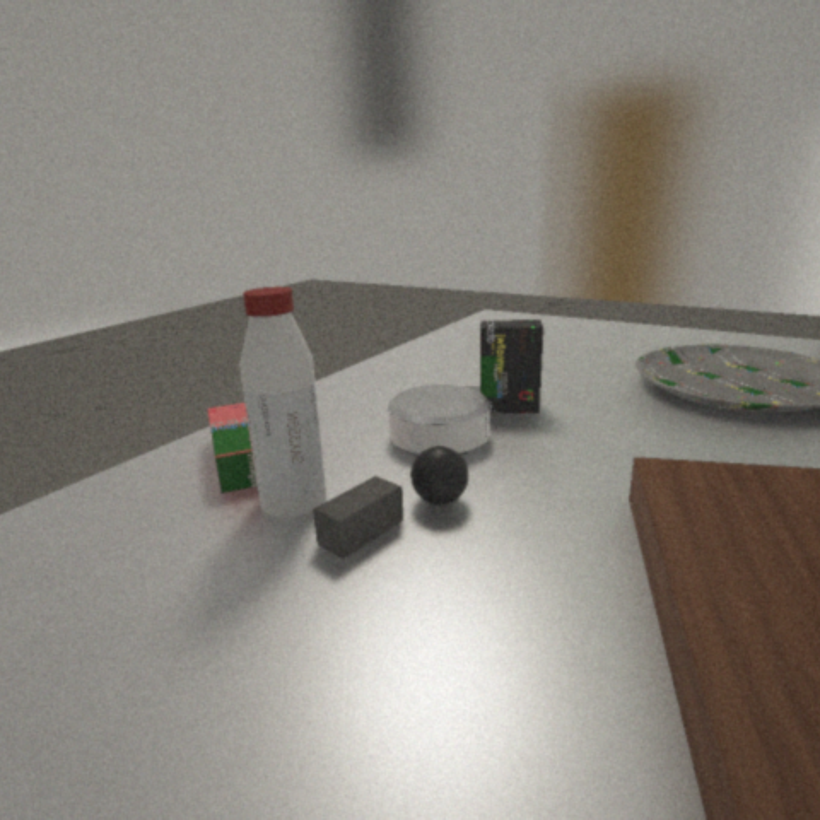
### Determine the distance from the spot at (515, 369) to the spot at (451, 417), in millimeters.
108 millimeters.

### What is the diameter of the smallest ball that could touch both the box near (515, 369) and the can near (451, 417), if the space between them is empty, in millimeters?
24 millimeters.

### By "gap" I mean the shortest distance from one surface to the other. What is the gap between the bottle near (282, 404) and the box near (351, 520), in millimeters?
33 millimeters.

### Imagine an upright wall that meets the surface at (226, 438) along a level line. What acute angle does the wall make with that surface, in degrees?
90 degrees.

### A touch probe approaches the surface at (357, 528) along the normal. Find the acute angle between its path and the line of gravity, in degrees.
90 degrees.

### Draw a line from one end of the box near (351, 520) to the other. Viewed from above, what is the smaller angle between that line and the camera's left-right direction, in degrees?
49 degrees.

